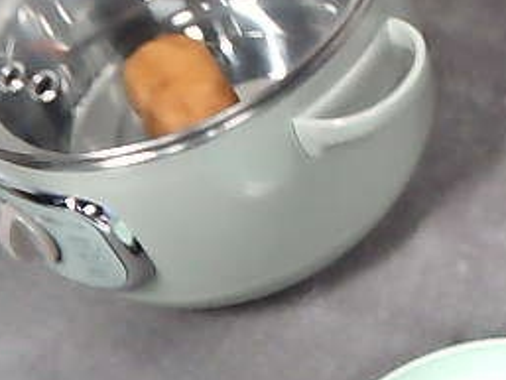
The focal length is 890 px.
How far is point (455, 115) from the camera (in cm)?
52.7
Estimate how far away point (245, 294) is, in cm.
45.4
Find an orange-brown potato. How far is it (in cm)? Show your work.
Pixel: (176, 81)
Edges: (132, 105), (214, 59)
Span in the image = √((214 − 132)² + (105 − 59)²) = 94 px
Actual span ≈ 5.1 cm
Distance = focal length × actual span / span in the image = 890 × 5.1 / 94 = 48.3 cm
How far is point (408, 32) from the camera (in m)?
0.41
